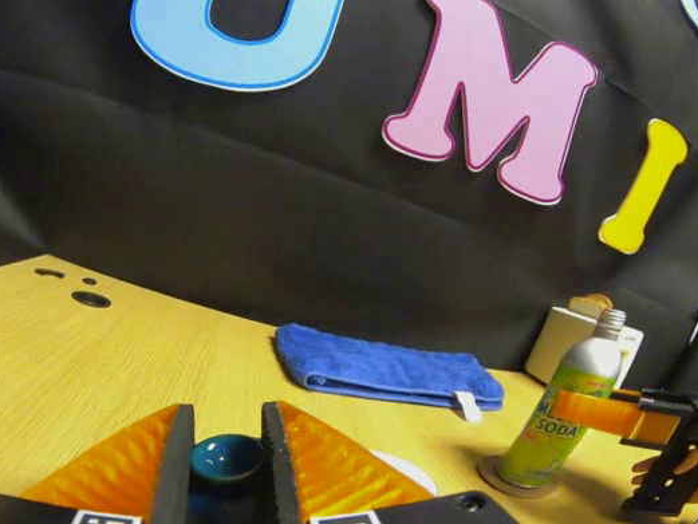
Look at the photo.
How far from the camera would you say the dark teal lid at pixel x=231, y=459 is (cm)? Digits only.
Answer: 11.9
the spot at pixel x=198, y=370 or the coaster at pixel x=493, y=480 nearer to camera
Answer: coaster at pixel x=493, y=480
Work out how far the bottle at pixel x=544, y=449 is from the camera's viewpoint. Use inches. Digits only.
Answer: 12.0
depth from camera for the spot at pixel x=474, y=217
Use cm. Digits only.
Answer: 66.7
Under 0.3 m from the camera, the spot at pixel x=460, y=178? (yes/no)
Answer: No
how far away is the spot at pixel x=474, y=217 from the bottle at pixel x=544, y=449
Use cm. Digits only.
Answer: 44.3
